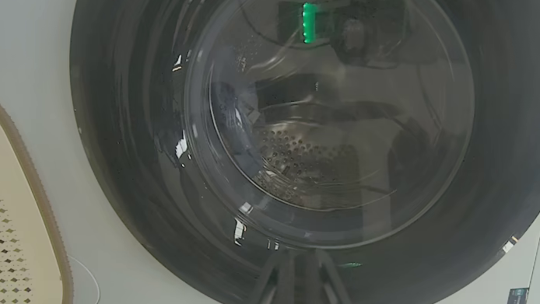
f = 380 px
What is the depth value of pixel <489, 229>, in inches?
14 in
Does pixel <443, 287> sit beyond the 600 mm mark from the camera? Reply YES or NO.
NO
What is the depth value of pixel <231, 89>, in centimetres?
41 cm
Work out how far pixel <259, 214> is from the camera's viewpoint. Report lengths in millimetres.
448 mm
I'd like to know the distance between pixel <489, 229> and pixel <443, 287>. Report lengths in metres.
0.08 m
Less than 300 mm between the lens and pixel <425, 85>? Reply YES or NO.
NO
